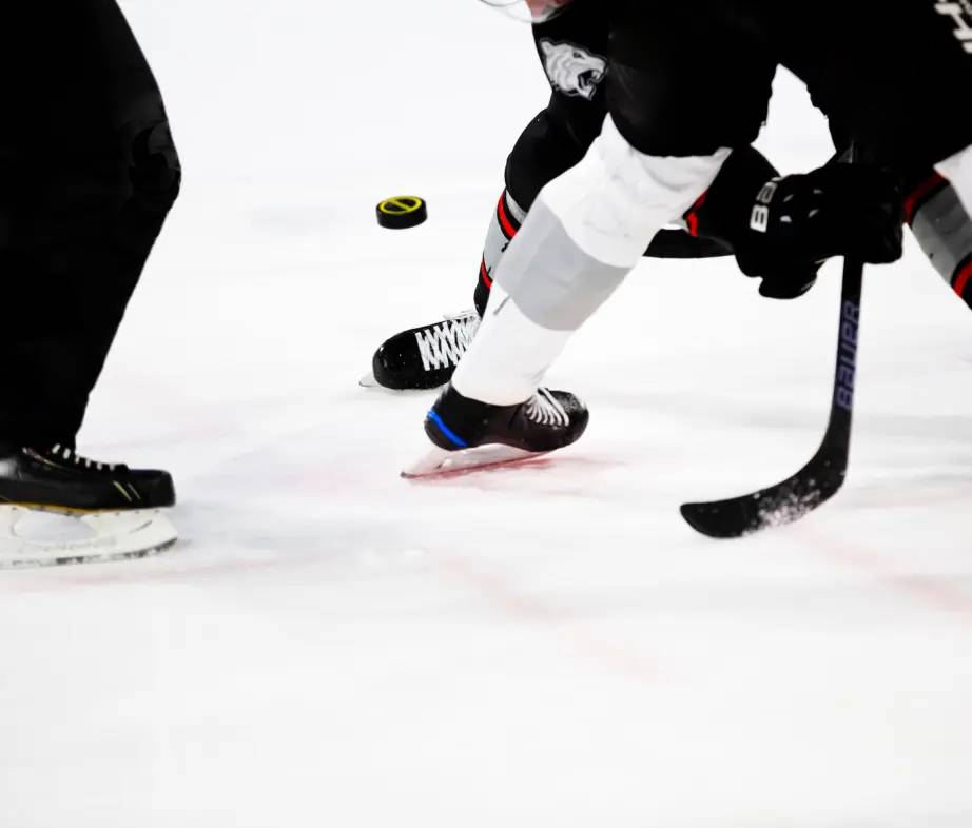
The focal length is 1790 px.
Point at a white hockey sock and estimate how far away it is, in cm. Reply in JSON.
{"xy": [575, 259], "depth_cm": 261.7}
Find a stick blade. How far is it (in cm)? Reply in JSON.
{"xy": [769, 501], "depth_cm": 262.4}
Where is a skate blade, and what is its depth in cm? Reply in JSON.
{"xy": [465, 460], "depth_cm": 301.6}
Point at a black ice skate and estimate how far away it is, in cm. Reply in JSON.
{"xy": [497, 430], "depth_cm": 291.2}
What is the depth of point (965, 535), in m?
2.542
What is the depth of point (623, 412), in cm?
323.9
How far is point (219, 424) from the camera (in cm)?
327.8
